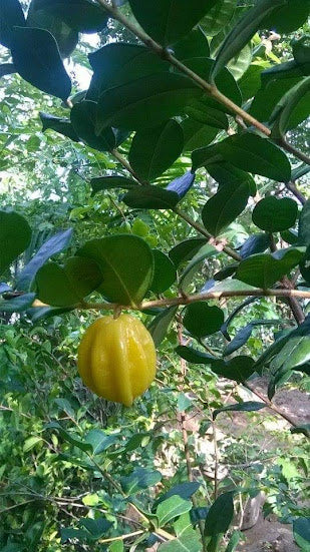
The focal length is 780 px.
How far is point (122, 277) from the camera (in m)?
0.38
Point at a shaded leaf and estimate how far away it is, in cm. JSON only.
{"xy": [121, 266], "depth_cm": 37.9}
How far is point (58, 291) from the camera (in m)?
0.39
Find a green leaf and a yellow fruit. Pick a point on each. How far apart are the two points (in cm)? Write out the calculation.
Green leaf: pixel (145, 101), depth ≈ 38.1 cm
Yellow fruit: pixel (117, 359), depth ≈ 40.1 cm
Offset across the image ≈ 12.9 cm
Depth offset = 40.1 - 38.1 = 2.0 cm
Distance = √(offset across the image² + depth offset²) = √(12.9² + 2.0²) = 13.1 cm
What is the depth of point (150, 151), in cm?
44.2
